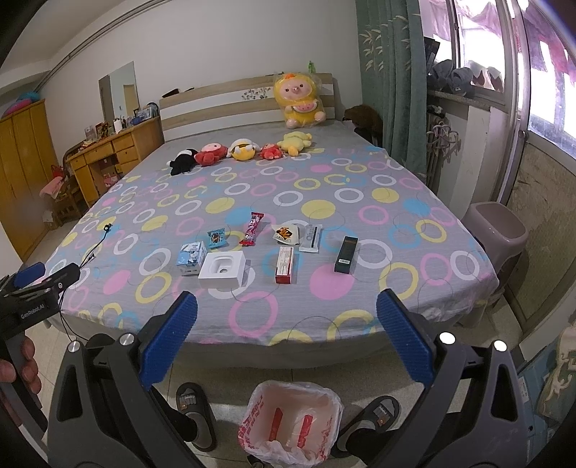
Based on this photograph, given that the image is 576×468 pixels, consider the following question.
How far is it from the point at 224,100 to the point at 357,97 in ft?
4.300

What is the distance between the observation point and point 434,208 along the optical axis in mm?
651

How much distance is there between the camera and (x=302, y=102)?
1.600 m

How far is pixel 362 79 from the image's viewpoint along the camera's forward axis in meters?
1.682

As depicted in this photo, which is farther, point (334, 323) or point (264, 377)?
point (264, 377)

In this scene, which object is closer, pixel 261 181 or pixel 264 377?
pixel 264 377

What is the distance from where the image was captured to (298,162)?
1.069 meters

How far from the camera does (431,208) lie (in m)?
0.654

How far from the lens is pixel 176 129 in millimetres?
1932

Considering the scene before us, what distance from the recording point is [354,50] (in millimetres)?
1547

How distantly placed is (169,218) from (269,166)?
54.6 cm

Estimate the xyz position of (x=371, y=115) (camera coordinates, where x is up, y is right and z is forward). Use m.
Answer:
(0.972, 0.699, 1.581)

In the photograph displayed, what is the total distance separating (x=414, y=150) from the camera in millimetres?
1121

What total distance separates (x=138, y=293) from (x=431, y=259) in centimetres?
76.1

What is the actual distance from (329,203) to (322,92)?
1.614m

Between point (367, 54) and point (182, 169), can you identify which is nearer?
point (182, 169)

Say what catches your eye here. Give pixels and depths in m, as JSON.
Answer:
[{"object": "white tray", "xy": [221, 269], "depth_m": 0.505}, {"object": "bed", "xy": [359, 180], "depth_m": 0.859}, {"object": "lined trash bin", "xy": [292, 419], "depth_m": 0.534}]

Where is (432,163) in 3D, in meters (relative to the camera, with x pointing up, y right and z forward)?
(0.448, 0.951, 1.188)
